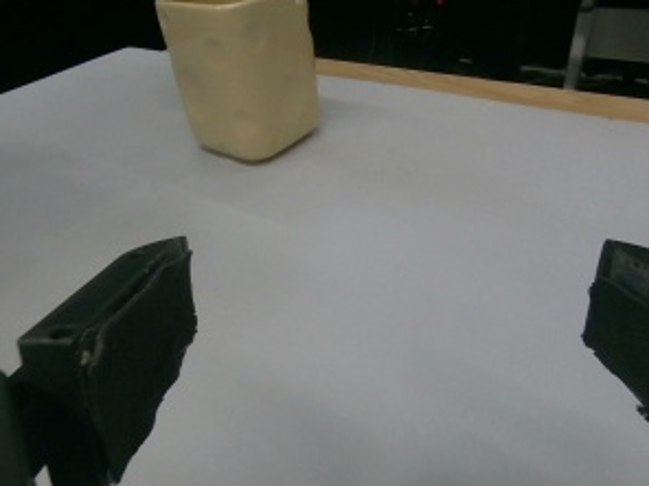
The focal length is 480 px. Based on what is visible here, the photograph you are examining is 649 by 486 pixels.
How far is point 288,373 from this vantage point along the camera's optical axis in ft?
0.681

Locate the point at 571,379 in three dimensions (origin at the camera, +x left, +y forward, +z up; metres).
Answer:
(-0.100, 0.189, -0.055)

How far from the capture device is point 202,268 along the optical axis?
0.270 meters

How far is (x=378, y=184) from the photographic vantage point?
31.8cm

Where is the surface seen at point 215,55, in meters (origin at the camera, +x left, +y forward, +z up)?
(0.069, 0.307, 0.120)

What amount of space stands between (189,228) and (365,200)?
112mm

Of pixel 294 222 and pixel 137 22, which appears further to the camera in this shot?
pixel 137 22

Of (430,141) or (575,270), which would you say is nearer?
(575,270)

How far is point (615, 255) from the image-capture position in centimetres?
8.0

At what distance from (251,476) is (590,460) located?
120 mm

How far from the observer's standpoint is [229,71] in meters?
0.310

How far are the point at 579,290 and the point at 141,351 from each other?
8.41 inches

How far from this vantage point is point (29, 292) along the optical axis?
10.61 inches

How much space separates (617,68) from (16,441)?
1924 mm

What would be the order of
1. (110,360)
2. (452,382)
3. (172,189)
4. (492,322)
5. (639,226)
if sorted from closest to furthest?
(110,360) < (452,382) < (492,322) < (639,226) < (172,189)

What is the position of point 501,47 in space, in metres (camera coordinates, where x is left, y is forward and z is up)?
(-0.626, 1.653, 0.696)

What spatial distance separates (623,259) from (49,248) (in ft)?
1.032

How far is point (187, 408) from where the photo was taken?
0.656ft

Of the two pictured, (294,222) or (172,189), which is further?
(172,189)

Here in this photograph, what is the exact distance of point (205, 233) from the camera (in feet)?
0.970

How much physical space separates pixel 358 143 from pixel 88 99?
320 mm

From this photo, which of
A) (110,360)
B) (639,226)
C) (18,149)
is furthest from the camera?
(18,149)

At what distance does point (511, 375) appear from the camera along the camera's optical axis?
19.3cm
